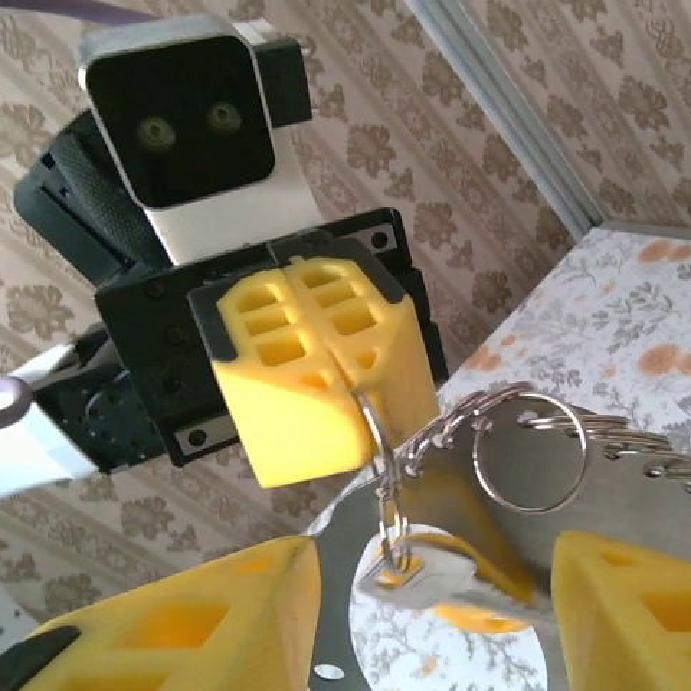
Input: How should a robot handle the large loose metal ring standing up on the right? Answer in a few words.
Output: Pinch its thin rim gently.
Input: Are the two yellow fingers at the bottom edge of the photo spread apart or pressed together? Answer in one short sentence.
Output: They are spread apart.
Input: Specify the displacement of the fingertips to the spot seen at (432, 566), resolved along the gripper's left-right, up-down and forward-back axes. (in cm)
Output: left 0.0, down 1.7 and forward 1.4
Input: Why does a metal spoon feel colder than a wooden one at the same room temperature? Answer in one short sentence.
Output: Metal conducts heat away from your hand faster than wood does.
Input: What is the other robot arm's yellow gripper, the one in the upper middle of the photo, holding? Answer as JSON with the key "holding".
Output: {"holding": "metal ring"}
